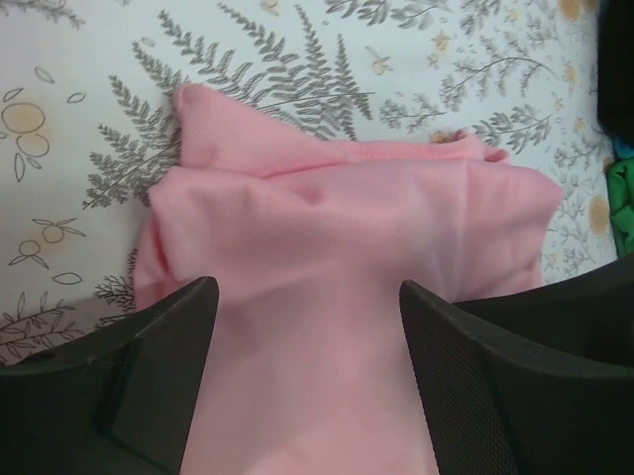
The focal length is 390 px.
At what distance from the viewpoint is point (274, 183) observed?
6.99 inches

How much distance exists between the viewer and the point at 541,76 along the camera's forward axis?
12.77 inches

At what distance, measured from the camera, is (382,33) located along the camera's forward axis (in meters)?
0.232

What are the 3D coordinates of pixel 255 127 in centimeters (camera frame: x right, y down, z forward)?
(-2.5, -5.2, 17.8)

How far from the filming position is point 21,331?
0.139 m

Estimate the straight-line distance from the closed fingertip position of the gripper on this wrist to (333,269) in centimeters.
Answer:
4.5

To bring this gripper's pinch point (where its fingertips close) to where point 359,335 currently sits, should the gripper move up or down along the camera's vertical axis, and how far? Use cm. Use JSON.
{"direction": "down", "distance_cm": 3.2}

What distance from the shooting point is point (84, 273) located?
149mm

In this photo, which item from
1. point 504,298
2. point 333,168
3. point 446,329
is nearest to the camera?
point 446,329

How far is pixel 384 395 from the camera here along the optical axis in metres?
0.211

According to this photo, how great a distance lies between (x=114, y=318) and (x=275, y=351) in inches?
2.83

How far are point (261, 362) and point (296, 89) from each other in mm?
137

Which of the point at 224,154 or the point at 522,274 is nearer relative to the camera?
the point at 224,154

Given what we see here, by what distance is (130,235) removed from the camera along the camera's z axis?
15.8cm

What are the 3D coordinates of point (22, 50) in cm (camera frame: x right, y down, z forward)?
(-10.5, -6.9, 14.0)

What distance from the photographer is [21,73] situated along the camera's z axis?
0.140 m

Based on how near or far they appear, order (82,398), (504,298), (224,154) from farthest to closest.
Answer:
(504,298) → (224,154) → (82,398)

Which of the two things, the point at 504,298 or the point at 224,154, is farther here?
the point at 504,298

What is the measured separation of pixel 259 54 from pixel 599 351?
231 millimetres

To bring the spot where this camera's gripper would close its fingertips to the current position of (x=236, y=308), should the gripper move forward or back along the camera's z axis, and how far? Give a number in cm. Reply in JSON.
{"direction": "forward", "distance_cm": 2.6}

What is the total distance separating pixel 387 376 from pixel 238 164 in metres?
0.137

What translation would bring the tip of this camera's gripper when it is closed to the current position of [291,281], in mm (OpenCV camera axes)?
(-7, 1, 36)

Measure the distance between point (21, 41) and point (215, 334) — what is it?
0.442ft

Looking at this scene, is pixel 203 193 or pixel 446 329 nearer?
pixel 446 329

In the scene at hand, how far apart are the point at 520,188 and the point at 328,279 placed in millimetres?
148

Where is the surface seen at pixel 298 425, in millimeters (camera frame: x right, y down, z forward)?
(-5, 88, 186)

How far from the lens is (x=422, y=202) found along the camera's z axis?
22.0 cm
